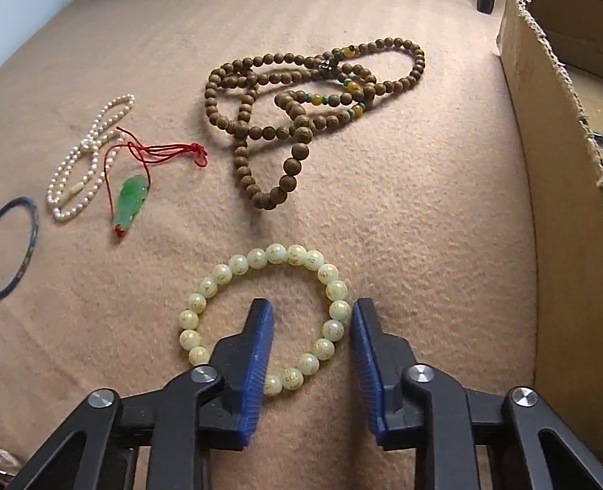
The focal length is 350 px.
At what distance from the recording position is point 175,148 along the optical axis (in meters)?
0.168

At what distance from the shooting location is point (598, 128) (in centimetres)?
13.9

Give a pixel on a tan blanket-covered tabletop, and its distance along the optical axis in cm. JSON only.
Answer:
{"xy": [376, 195], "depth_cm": 14.2}

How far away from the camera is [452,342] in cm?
11.2

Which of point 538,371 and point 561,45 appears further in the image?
point 561,45

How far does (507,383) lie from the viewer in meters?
0.101

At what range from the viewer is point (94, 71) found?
22.9 centimetres

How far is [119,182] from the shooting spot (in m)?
0.166

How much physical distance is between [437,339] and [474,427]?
0.158 feet

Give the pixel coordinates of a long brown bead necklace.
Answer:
(297, 116)

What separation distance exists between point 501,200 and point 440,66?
10.2 cm

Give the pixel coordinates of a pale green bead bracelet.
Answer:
[340,311]

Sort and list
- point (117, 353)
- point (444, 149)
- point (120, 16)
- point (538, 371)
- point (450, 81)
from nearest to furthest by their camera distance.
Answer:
point (538, 371) → point (117, 353) → point (444, 149) → point (450, 81) → point (120, 16)

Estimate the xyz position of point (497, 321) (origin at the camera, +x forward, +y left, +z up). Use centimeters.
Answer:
(11.2, -7.2, -3.0)

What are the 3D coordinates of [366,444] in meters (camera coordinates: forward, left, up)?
(0.101, -0.021, -0.067)

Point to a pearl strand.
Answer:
[86, 166]

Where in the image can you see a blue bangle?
(8, 248)

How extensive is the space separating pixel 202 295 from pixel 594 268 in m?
0.132

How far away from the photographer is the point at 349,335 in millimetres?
118

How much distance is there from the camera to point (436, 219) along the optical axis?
13.4 cm

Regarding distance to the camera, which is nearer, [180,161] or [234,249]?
[234,249]

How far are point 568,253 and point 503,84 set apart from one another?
0.444 feet
